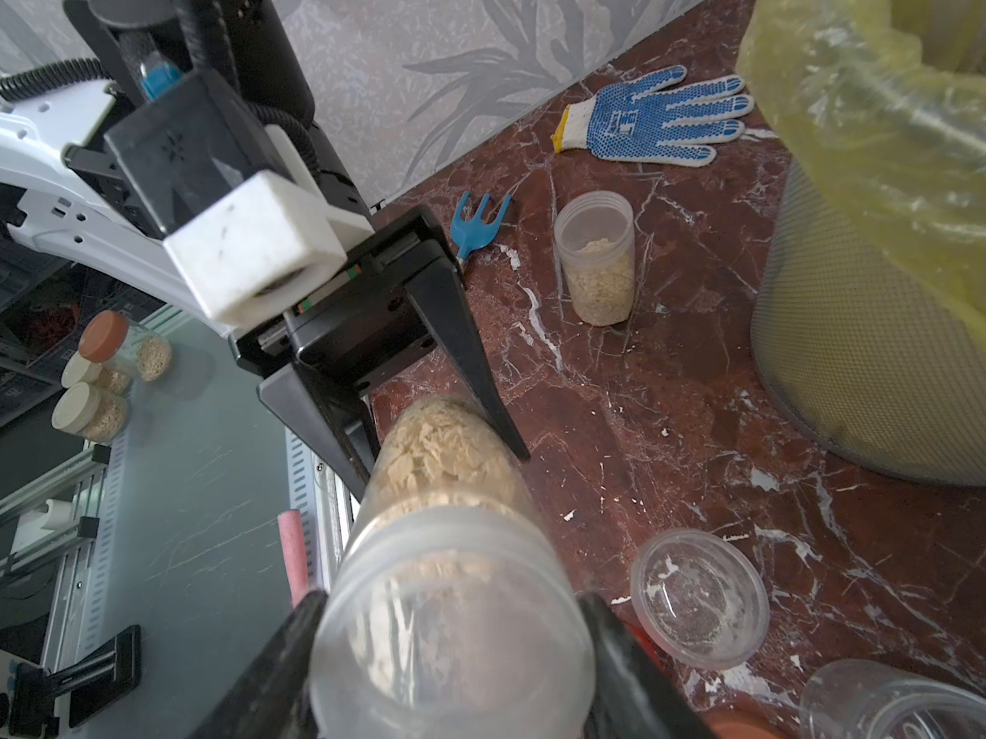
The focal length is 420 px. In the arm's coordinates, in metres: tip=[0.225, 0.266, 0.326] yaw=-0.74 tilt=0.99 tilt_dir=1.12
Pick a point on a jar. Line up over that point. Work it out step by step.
Jar: pixel (593, 224)
Going straight down, the gripper lands at: (448, 609)
Offset right in the picture ≈ 0.049 m
Offset up in the picture ≈ 0.278 m
Picture right, in the arm's axes = (cos(yaw), sin(yaw)) = (cos(-0.74), sin(-0.74)) = (0.738, -0.674)
Picture up, in the arm's axes = (-sin(yaw), cos(yaw)) = (0.674, 0.738)
Move = offset right × picture right + offset up × picture up = 0.049 × (0.738, -0.674) + 0.278 × (0.674, 0.738) = (0.224, 0.172) m
New position = tip + move = (0.225, 0.266) + (0.224, 0.172) = (0.449, 0.438) m
Distance to move = √(0.224² + 0.172²) = 0.282 m
Lined up before the move (within 0.02 m)? 0.282 ≥ 0.02, so no
